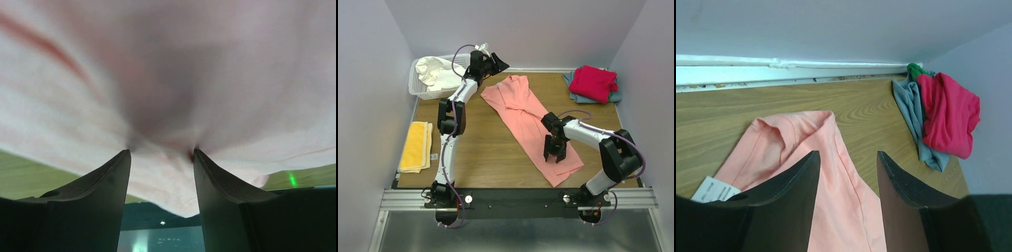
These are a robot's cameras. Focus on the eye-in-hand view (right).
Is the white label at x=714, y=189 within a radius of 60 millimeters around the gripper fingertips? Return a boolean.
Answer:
False
